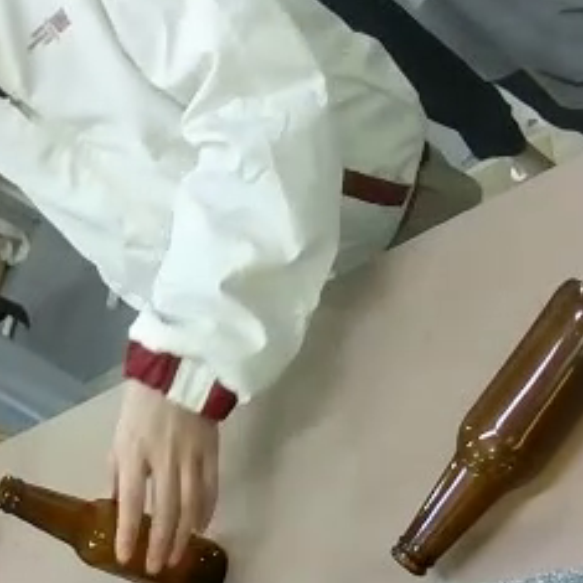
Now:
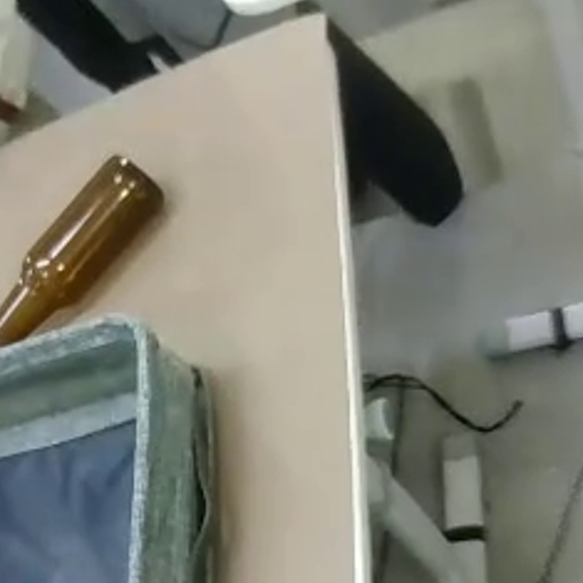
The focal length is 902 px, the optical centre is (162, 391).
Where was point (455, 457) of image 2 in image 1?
out of view
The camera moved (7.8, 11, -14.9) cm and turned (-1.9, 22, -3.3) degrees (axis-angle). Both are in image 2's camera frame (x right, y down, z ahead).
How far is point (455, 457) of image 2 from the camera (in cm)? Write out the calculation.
Match in image 1: out of view, so can't triangulate
Depth by eye ≈ 152.8 cm
